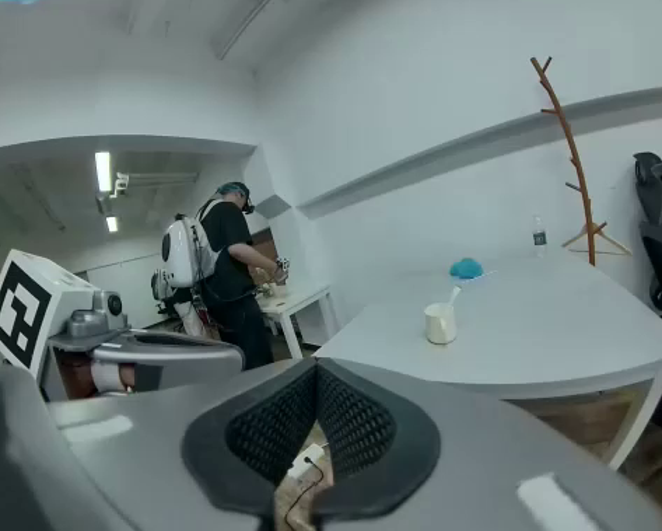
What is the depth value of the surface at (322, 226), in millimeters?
Relative to the camera, the surface at (322, 226) sits at a depth of 1895 mm.
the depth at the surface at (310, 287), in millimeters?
The surface at (310, 287) has a depth from the camera of 1730 mm.
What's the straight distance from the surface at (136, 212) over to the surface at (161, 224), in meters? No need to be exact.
As the crow flies, the surface at (136, 212) to the surface at (161, 224) is 0.71 m.
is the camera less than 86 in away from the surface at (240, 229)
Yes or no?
Yes
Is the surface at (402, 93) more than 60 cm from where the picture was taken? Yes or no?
Yes
